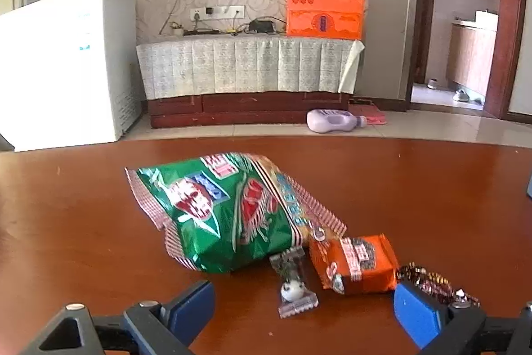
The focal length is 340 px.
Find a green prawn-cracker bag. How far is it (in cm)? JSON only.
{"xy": [226, 213], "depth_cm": 19.9}
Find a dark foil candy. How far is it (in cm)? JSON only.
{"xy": [432, 281], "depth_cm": 20.6}
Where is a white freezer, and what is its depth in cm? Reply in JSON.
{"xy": [68, 69], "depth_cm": 125.4}
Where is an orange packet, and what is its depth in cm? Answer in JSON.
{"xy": [354, 263], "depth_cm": 20.9}
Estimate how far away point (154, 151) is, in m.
0.390
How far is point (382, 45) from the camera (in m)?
1.986
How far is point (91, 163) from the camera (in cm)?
36.6
